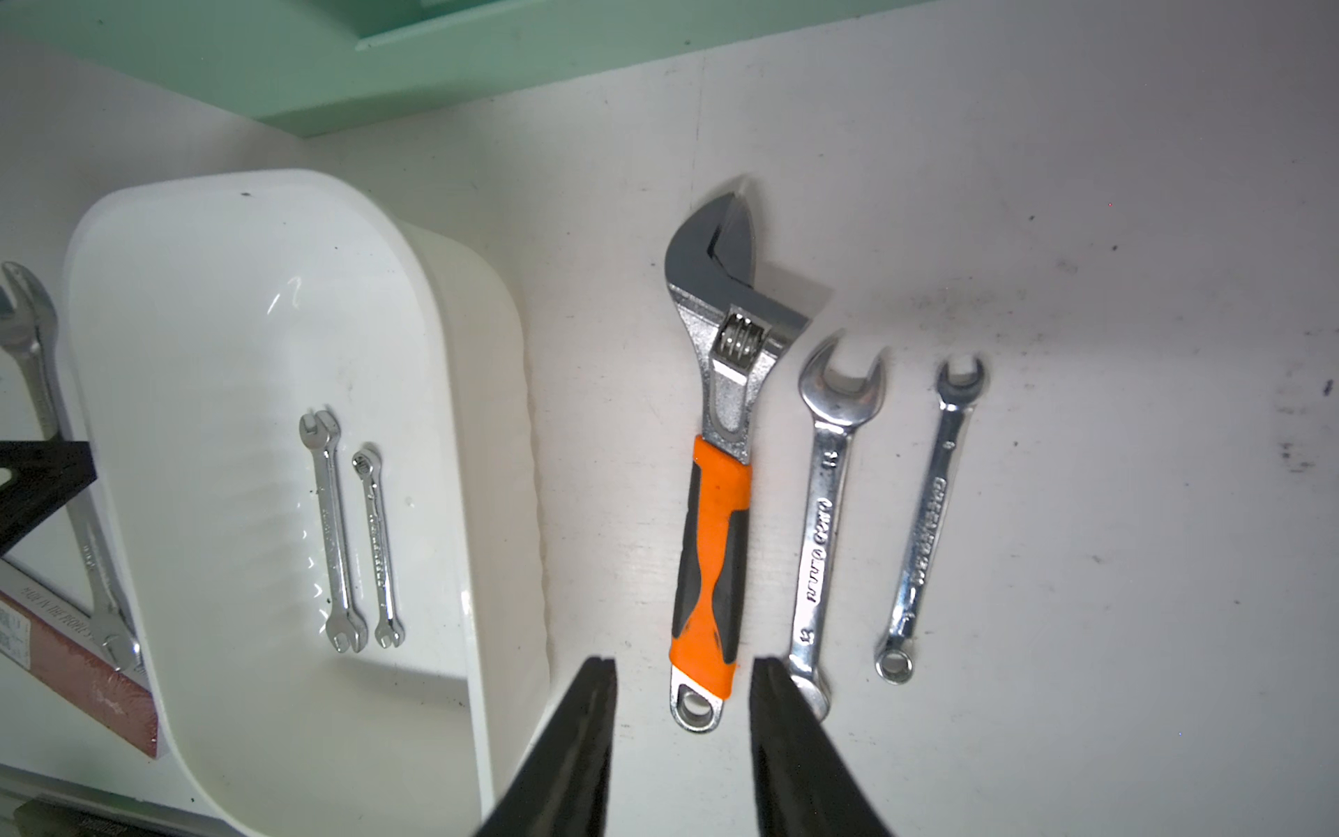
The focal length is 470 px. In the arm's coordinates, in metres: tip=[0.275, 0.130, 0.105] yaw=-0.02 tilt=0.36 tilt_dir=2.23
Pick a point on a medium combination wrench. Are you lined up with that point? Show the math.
Medium combination wrench: at (822, 506)
Going straight down, the gripper lands at: (726, 516)
Error right in the image ≈ 0.035 m
Error up in the image ≈ 0.004 m
Image right, in the arm's axes = (cos(yaw), sin(yaw)) = (cos(-0.02), sin(-0.02)) = (1.000, -0.020)
Image up, in the arm's axes = (-sin(yaw), cos(yaw)) = (0.020, 1.000)
Move = error right · image right + error up · image up = 0.035 · (1.000, -0.020) + 0.004 · (0.020, 1.000) = (0.035, 0.003) m
Target = tip + move = (0.275, 0.130) + (0.035, 0.003) = (0.310, 0.133) m
Length of the move = √(0.035² + 0.003²) = 0.035 m
Lined up (within 0.02 m)? 0.035 ≥ 0.02, so no
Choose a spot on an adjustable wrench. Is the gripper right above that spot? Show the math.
Adjustable wrench: at (713, 522)
Going straight down, the gripper lands at: (726, 516)
Error right in the image ≈ -0.005 m
Error up in the image ≈ -0.002 m
Image right, in the arm's axes = (cos(yaw), sin(yaw)) = (cos(-0.02), sin(-0.02)) = (1.000, -0.020)
Image up, in the arm's axes = (-sin(yaw), cos(yaw)) = (0.020, 1.000)
Move = error right · image right + error up · image up = -0.005 · (1.000, -0.020) + (-0.002) · (0.020, 1.000) = (-0.005, -0.002) m
Target = tip + move = (0.275, 0.130) + (-0.005, -0.002) = (0.270, 0.128) m
Length of the move = √((-0.005)² + (-0.002)²) = 0.005 m
Lined up (within 0.02 m)? 0.005 < 0.02, so yes
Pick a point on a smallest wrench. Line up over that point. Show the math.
Smallest wrench: at (379, 549)
Going straight down, the gripper lands at: (726, 516)
Error right in the image ≈ -0.173 m
Error up in the image ≈ -0.036 m
Image right, in the arm's axes = (cos(yaw), sin(yaw)) = (cos(-0.02), sin(-0.02)) = (1.000, -0.020)
Image up, in the arm's axes = (-sin(yaw), cos(yaw)) = (0.020, 1.000)
Move = error right · image right + error up · image up = -0.173 · (1.000, -0.020) + (-0.036) · (0.020, 1.000) = (-0.174, -0.033) m
Target = tip + move = (0.275, 0.130) + (-0.174, -0.033) = (0.101, 0.097) m
Length of the move = √((-0.174)² + (-0.033)²) = 0.177 m
Lined up to begin with (within 0.02 m)? 0.177 ≥ 0.02, so no
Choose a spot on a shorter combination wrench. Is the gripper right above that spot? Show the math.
Shorter combination wrench: at (932, 522)
Going straight down, the gripper lands at: (726, 516)
Error right in the image ≈ 0.074 m
Error up in the image ≈ 0.001 m
Image right, in the arm's axes = (cos(yaw), sin(yaw)) = (cos(-0.02), sin(-0.02)) = (1.000, -0.020)
Image up, in the arm's axes = (-sin(yaw), cos(yaw)) = (0.020, 1.000)
Move = error right · image right + error up · image up = 0.074 · (1.000, -0.020) + 0.001 · (0.020, 1.000) = (0.074, 0.000) m
Target = tip + move = (0.275, 0.130) + (0.074, 0.000) = (0.349, 0.130) m
Length of the move = √(0.074² + 0.000²) = 0.074 m
Lined up (within 0.02 m)? 0.074 ≥ 0.02, so no
